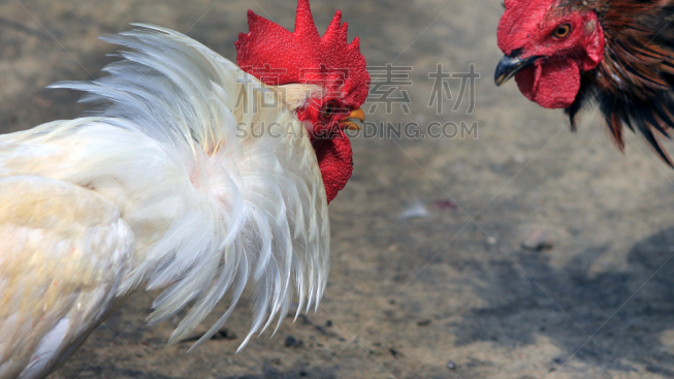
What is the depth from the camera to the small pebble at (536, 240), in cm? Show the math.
Opposite edges: (520, 244), (553, 244)
Real size parallel to the image plane ≈ 20.7 cm
Size in the image = 553 − 520 = 33 px
Focal length ≈ 640 px
Depth = focal length × real size / size in the image = 640 × 20.7 / 33 = 401.5 cm
